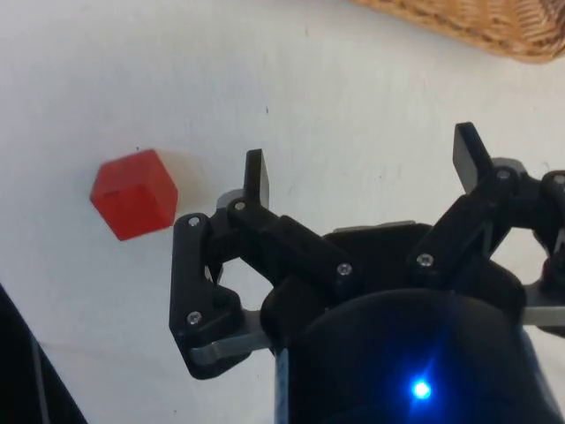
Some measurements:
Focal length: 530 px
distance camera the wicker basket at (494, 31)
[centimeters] Roughly 34.9 centimeters from the viewpoint.
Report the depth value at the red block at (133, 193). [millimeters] 418 millimeters or so.
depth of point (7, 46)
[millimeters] About 393 millimeters.
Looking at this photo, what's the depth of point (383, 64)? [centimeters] Around 41.4 centimeters.
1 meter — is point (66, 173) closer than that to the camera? yes
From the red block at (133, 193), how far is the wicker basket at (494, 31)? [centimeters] It's about 28.1 centimeters.
